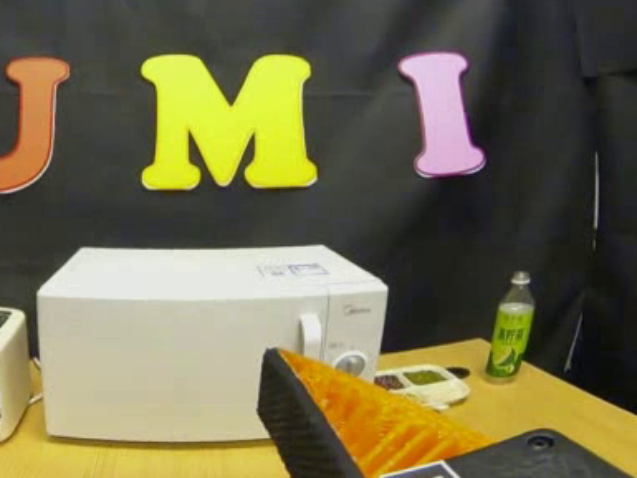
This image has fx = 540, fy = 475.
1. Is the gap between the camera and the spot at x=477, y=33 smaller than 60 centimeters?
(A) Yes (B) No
B
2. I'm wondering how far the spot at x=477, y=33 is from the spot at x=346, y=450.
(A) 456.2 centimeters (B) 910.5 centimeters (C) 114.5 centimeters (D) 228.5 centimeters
C
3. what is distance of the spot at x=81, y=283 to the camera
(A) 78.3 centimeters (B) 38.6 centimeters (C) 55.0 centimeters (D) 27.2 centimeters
C
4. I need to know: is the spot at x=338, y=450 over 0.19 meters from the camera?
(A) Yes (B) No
B
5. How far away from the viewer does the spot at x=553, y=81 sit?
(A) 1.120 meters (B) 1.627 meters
A
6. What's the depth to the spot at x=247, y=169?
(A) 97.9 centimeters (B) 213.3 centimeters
A
